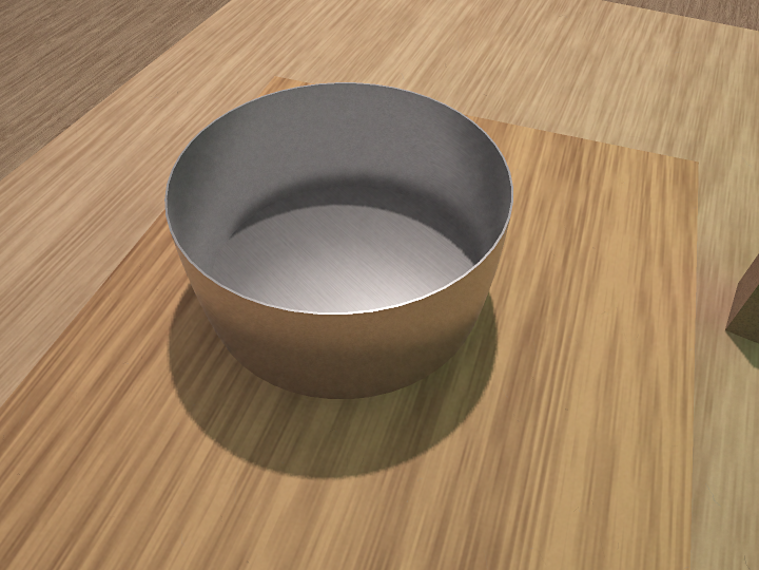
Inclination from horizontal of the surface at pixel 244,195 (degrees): 84°
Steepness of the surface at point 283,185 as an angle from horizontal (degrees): 82°
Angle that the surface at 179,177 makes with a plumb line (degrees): 1°
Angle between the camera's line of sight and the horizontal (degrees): 50°
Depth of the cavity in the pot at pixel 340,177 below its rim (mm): 99 millimetres
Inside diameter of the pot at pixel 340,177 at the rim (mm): 224 millimetres
